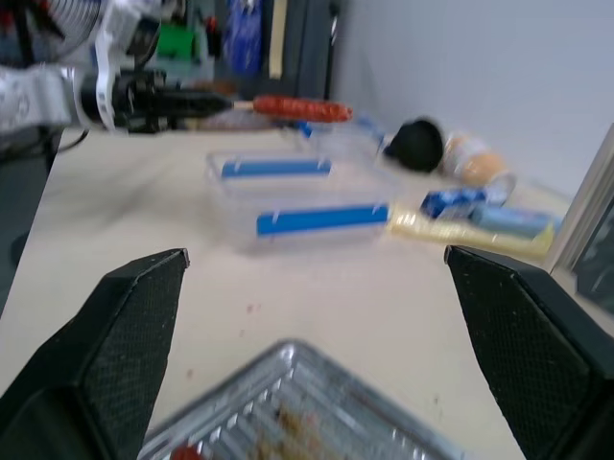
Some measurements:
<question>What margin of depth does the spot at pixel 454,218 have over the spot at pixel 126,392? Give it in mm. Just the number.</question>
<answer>405</answer>
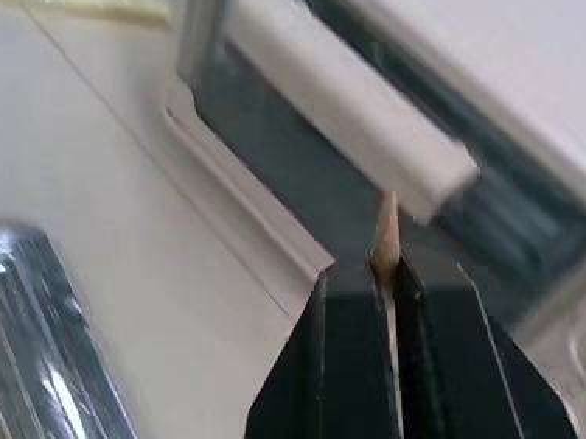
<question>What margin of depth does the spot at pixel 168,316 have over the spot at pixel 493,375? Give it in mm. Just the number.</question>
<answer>301</answer>
